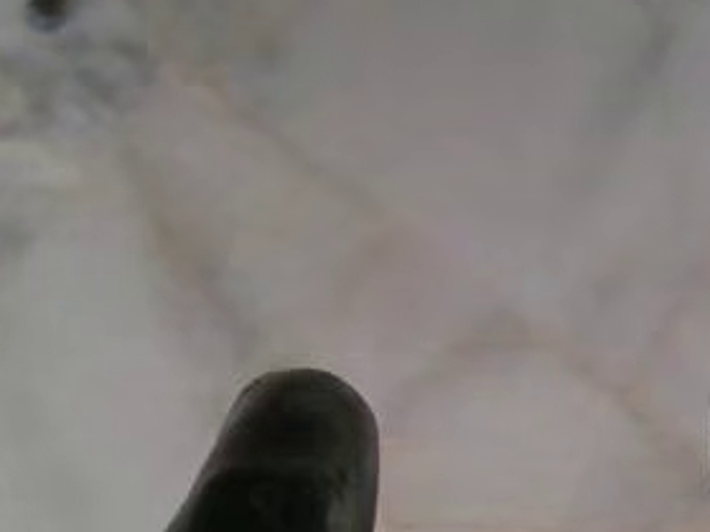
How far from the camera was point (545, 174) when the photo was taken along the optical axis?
702 mm

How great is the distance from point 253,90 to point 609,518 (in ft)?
1.307

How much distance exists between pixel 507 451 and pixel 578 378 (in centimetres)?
6.6

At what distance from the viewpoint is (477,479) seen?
667 mm

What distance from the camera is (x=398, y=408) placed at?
0.691 meters

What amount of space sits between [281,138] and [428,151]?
11.0cm

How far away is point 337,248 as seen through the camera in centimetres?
73.4

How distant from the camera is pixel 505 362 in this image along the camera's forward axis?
677 mm

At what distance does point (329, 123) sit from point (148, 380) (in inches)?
8.73

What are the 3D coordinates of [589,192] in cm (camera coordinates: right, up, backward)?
(15.4, 4.9, -68.8)

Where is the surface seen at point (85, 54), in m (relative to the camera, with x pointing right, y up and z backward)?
(-0.201, 0.157, -0.838)

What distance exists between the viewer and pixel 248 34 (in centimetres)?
80.9

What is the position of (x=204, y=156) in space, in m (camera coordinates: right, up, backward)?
(-0.107, 0.077, -0.785)

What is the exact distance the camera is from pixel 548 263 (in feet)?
2.243

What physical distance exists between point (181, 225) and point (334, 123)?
0.131 meters

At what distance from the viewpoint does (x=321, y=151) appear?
76.2 cm

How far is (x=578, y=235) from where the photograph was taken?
681 millimetres

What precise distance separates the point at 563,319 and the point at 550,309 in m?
0.011
